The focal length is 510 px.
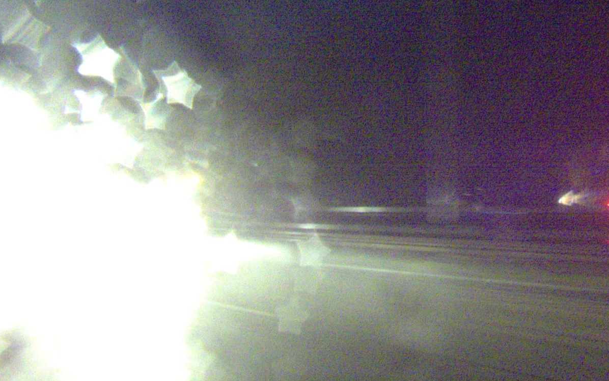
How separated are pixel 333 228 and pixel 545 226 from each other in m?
5.40

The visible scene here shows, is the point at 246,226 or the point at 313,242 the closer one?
the point at 313,242

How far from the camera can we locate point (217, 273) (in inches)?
457

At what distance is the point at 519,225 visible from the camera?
11571 millimetres

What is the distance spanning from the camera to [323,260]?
40.9 ft

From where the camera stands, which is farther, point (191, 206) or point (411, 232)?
point (191, 206)

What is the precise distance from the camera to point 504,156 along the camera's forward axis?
1845 inches

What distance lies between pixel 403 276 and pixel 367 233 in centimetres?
259

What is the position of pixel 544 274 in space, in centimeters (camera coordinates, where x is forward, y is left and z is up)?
(896, -435, -148)

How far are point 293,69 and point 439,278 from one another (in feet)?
28.0

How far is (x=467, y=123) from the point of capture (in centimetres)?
4841

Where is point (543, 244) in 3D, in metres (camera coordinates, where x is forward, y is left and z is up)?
(9.23, -4.46, -0.99)

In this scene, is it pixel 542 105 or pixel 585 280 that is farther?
pixel 542 105

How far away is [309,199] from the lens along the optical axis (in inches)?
1847

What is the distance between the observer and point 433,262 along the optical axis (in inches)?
424

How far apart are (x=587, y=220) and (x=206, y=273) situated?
8.31 metres

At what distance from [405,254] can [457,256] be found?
49.7 inches

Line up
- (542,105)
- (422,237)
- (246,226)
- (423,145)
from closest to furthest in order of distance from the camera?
(422,237) → (246,226) → (542,105) → (423,145)

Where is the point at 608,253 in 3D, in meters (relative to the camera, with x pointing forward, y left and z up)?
(8.49, -5.25, -1.06)

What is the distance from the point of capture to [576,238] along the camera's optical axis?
29.8 ft

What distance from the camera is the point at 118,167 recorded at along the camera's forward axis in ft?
221

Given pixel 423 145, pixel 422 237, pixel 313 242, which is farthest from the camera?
pixel 423 145

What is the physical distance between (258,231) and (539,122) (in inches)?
1316
